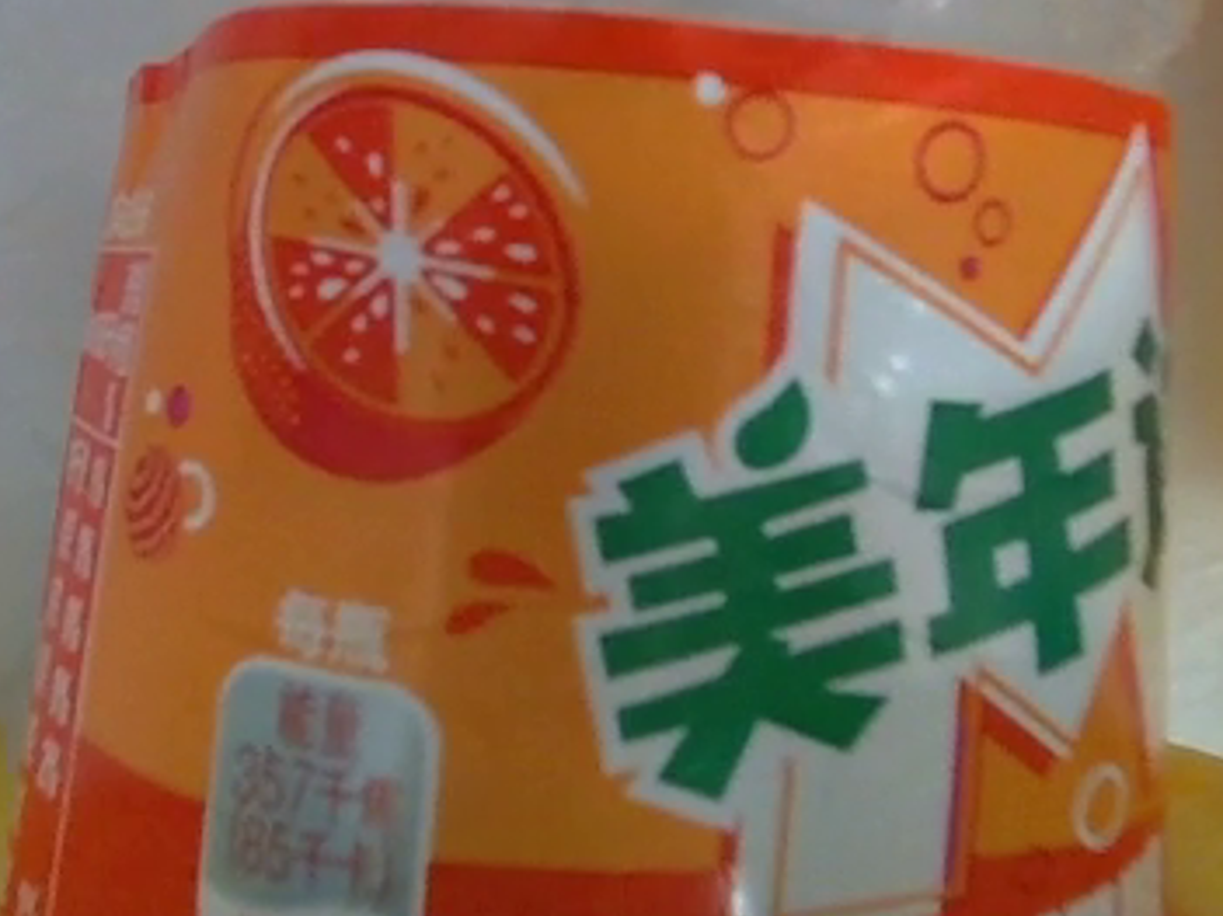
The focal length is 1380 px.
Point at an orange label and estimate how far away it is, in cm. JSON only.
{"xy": [597, 680], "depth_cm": 5.4}
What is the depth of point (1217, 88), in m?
0.112
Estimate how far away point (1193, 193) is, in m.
0.112
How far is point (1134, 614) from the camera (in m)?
0.059
